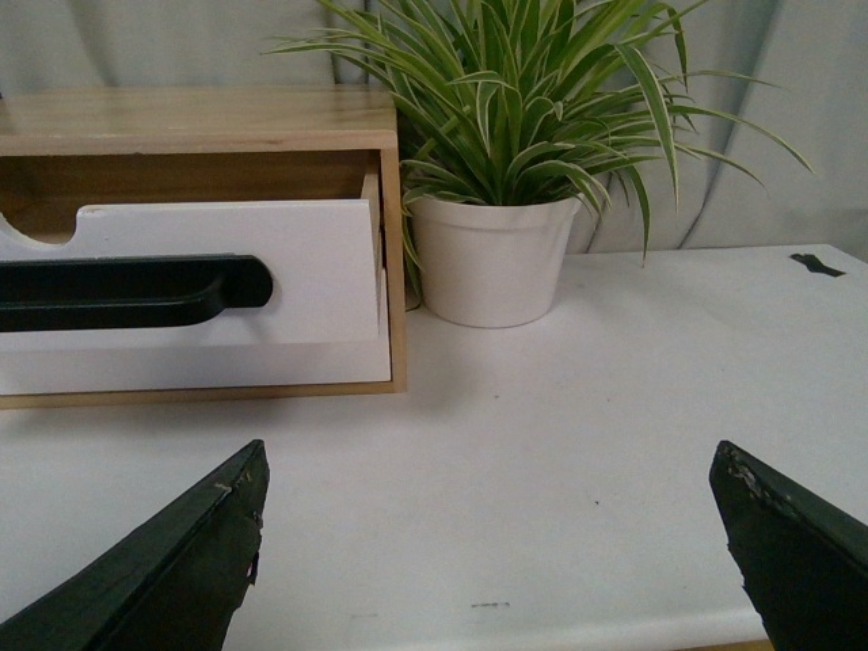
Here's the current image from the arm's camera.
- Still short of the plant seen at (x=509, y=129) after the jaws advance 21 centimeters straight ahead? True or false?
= true
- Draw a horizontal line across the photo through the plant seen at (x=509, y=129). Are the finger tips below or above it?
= below
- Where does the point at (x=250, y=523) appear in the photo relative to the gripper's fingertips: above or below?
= below
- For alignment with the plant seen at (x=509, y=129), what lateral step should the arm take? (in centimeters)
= right: 5.2
